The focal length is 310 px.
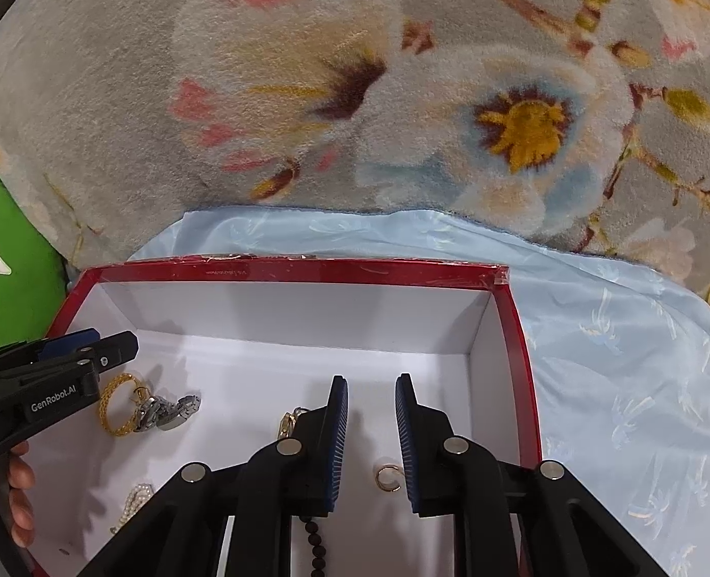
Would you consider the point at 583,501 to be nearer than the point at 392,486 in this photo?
Yes

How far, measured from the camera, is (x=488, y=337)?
6.55 inches

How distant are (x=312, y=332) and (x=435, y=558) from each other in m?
0.170

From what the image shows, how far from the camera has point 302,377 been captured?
218 millimetres

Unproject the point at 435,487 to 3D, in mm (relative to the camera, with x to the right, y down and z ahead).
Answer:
(19, 47, 62)

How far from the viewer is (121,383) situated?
0.224 m

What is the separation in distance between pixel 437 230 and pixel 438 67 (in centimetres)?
12.8

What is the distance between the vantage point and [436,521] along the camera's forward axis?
0.468 ft

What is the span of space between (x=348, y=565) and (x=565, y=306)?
0.770 ft

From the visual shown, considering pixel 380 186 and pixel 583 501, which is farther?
pixel 380 186

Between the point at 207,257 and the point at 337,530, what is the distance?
7.23 inches

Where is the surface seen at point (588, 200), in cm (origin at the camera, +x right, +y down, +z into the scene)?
(20.1, -8.1, 21.4)

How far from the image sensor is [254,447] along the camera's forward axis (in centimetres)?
18.5

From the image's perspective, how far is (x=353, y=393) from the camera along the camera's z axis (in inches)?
8.10

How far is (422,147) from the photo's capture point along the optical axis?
0.209m

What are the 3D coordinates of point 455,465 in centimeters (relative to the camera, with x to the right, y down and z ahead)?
(2.4, 4.3, 6.5)

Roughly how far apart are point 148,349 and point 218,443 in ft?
0.419

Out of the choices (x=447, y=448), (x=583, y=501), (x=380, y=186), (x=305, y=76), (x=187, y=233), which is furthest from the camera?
(x=187, y=233)

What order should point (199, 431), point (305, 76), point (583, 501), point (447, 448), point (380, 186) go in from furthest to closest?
point (380, 186) > point (199, 431) > point (305, 76) > point (447, 448) > point (583, 501)

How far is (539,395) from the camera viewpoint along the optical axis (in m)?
0.189

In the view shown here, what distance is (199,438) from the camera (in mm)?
190

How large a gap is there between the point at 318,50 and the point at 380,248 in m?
0.153

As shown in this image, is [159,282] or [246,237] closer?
[159,282]
